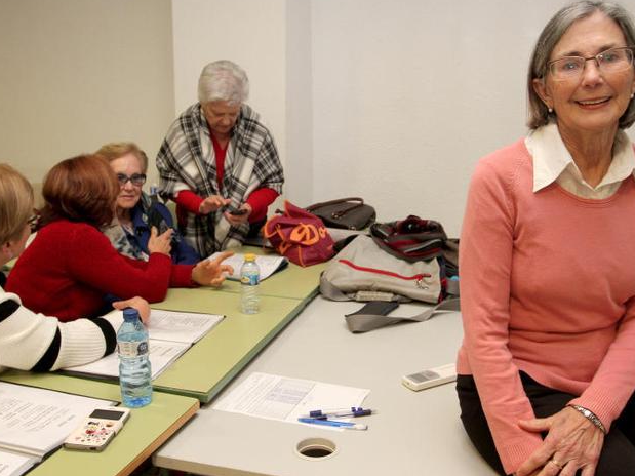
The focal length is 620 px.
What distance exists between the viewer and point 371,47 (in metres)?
3.56

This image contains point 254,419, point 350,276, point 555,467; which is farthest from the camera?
point 350,276

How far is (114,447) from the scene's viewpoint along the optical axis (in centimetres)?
130

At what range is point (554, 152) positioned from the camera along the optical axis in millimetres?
1358

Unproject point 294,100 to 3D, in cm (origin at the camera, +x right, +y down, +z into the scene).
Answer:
(-13, -78, 348)

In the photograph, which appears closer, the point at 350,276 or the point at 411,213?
the point at 350,276

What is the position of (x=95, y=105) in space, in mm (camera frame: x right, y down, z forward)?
(-1463, -877, 4094)

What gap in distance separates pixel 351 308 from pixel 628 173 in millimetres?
1136

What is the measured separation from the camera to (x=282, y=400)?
1.59m

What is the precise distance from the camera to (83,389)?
5.12ft

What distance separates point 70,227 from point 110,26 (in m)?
2.47

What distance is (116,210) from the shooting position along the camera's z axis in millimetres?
2384

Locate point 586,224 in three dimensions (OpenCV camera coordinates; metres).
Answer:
(0.59, -0.03, 1.34)

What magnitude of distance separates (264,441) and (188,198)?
5.58ft

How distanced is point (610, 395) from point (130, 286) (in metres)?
1.44

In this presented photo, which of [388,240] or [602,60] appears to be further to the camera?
[388,240]

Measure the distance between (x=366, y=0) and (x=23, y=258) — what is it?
2.45m

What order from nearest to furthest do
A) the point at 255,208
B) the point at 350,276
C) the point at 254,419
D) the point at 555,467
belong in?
the point at 555,467
the point at 254,419
the point at 350,276
the point at 255,208

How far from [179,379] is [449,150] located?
7.98 feet

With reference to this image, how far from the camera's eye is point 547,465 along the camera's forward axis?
3.95ft

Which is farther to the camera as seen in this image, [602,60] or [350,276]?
[350,276]

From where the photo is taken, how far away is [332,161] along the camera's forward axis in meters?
3.79

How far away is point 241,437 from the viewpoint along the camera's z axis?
1424 millimetres
